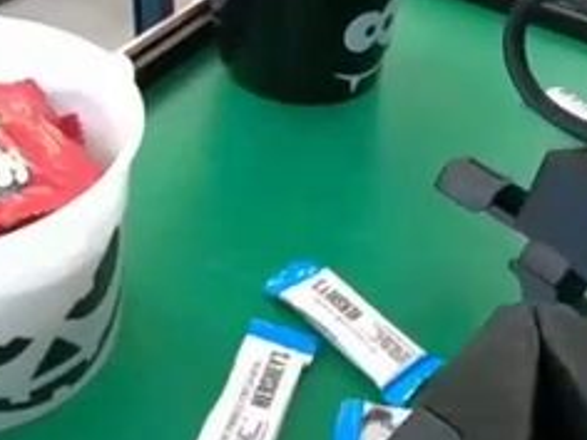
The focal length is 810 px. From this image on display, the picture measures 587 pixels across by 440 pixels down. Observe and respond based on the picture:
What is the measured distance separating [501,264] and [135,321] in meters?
0.189

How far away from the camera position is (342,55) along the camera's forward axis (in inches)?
19.84

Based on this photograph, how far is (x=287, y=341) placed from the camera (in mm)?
386

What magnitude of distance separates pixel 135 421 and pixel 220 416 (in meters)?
0.036

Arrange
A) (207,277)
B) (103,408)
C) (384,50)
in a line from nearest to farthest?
(103,408)
(207,277)
(384,50)

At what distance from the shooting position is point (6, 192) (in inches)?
12.28

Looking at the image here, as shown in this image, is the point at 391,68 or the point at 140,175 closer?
the point at 140,175

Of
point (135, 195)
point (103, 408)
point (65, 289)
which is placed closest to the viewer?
point (65, 289)

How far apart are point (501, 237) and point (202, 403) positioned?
0.619 feet

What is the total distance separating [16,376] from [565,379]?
11.34 inches

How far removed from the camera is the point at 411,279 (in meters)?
0.423

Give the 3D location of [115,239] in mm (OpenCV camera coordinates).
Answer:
(-66, 8, 334)

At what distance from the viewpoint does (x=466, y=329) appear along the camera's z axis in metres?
0.400

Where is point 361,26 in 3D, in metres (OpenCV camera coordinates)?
(0.042, -0.118, 0.490)

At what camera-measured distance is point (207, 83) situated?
1.789ft

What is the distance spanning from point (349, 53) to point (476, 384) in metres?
0.443

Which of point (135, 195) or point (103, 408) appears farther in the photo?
point (135, 195)

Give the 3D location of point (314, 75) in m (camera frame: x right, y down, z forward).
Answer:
(0.015, -0.090, 0.512)

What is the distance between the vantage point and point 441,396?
0.075m

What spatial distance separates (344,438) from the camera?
1.152ft

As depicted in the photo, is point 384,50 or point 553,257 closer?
point 553,257

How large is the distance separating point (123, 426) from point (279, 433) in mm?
65

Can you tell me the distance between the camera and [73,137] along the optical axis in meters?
0.372
